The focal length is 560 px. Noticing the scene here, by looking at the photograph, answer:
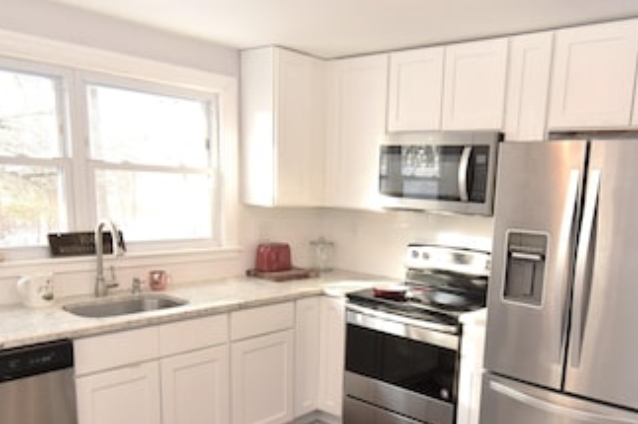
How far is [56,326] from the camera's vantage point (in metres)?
2.49

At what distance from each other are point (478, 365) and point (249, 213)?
6.49ft

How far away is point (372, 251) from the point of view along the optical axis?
4.16 m

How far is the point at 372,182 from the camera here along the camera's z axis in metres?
3.71

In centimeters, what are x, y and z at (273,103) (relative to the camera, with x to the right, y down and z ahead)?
(-26, -66, 373)

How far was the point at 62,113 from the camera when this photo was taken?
3206 millimetres

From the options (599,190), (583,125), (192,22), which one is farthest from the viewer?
(192,22)

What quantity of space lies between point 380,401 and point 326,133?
187 cm

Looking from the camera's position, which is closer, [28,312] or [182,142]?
[28,312]

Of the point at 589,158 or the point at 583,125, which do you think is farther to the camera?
the point at 583,125

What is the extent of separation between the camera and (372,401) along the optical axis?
10.5 feet

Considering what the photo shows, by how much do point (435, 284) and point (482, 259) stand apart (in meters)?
0.37

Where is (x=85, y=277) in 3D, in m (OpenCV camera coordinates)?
(-1.25, 0.37, 3.19)

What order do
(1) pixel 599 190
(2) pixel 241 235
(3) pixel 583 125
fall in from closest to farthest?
(1) pixel 599 190 → (3) pixel 583 125 → (2) pixel 241 235

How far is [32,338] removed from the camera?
7.67 feet

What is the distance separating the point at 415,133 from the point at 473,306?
1095 millimetres

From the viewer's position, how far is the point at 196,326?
2.91 meters

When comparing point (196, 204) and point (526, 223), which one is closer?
point (526, 223)

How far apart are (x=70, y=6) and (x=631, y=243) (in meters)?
2.91

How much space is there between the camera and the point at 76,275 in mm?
3153

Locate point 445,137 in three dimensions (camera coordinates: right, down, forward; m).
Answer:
(0.73, -0.41, 3.22)

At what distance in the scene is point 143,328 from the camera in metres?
2.70

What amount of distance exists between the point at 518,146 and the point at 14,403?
234 centimetres
